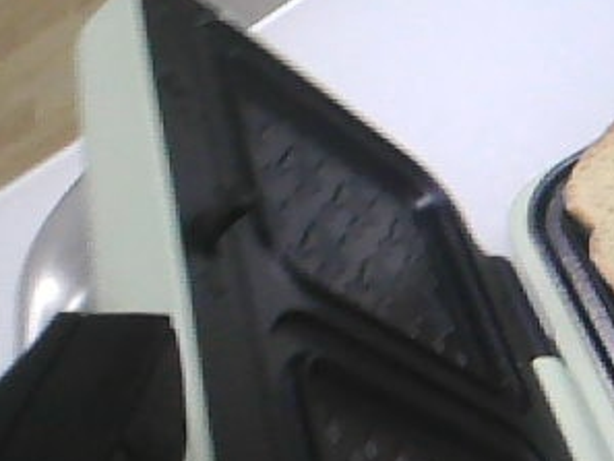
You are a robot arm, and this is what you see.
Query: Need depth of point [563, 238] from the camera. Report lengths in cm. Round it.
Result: I'd estimate 39cm.
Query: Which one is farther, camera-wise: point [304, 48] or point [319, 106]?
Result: Point [304, 48].
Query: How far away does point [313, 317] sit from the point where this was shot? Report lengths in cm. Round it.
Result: It's roughly 24cm from the lens.
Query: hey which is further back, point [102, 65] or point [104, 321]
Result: I'd go with point [102, 65].
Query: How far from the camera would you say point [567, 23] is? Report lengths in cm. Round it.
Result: Somewhere near 53cm.
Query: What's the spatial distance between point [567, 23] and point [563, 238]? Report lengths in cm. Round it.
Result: Estimated: 18cm.
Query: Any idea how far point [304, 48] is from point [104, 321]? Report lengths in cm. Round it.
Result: I get 55cm.
